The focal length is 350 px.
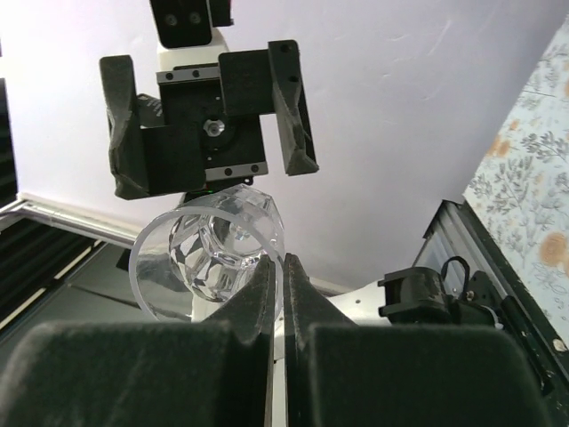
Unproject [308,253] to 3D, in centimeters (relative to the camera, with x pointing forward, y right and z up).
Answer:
(81.8, 5.6, -8.5)

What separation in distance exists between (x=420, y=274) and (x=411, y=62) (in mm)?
371

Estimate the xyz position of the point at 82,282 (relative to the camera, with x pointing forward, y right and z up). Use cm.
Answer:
(317.9, -186.1, -59.6)

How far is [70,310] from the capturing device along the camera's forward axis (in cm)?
295.9

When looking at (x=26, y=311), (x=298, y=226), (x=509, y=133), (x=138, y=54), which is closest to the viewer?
(x=509, y=133)

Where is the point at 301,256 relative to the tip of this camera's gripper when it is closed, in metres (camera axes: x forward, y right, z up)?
(0.675, 0.041, -0.073)

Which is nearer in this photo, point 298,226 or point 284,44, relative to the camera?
point 284,44

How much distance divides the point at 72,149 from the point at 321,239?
593 millimetres

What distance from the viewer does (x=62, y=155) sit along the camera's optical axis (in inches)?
30.86

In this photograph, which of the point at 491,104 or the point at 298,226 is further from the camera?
the point at 298,226

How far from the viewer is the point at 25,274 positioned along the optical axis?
272.8cm

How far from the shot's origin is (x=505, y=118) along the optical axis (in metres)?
0.60

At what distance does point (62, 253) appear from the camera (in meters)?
3.06

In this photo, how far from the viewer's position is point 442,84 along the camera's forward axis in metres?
0.60

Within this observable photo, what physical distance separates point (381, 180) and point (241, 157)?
0.49 metres

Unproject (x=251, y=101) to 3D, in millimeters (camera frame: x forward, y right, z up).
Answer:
(258, -25, 85)

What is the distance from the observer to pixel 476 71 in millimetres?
579

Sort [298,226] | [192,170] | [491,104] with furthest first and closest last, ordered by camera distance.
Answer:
1. [298,226]
2. [491,104]
3. [192,170]

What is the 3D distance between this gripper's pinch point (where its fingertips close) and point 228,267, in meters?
0.03

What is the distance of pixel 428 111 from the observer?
623 mm

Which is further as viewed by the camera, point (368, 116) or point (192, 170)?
point (368, 116)

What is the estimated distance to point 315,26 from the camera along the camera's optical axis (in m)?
0.58

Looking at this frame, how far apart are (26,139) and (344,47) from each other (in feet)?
2.36

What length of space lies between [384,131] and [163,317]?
596 mm

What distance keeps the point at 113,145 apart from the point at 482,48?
61.1 cm

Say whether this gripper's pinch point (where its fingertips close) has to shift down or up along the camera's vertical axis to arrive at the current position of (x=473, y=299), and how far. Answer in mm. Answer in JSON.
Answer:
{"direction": "down", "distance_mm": 100}

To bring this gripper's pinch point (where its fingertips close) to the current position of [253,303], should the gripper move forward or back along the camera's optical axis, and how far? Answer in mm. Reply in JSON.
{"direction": "back", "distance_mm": 59}
